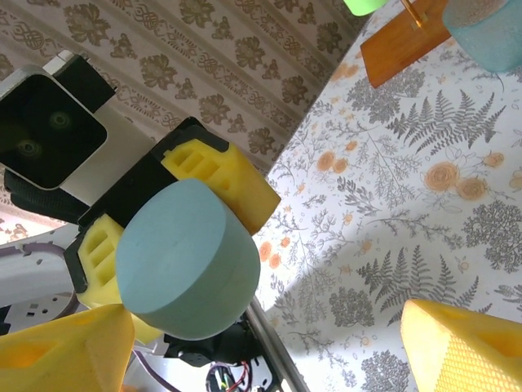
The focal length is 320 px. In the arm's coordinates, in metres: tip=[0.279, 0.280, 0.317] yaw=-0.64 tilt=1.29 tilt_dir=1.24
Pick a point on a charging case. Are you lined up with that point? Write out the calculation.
Charging case: at (188, 256)
Spot straight below the gripper: (267, 317)
Error right in the image: about 0.001 m
Error up in the image: about 0.008 m
Image right, in the arm's axes = (cos(yaw), sin(yaw)) = (cos(-0.64), sin(-0.64)) = (0.802, -0.597)
Image up, in the arm's axes = (-sin(yaw), cos(yaw)) = (0.597, 0.802)
Move = error right * image right + error up * image up = 0.001 * (0.802, -0.597) + 0.008 * (0.597, 0.802) = (0.006, 0.006) m
Target = tip + move = (0.279, 0.280) + (0.006, 0.006) = (0.285, 0.286) m
Length of the move = sqrt(0.006^2 + 0.006^2) = 0.008 m
Lined up (within 0.02 m)? 0.008 < 0.02, so yes
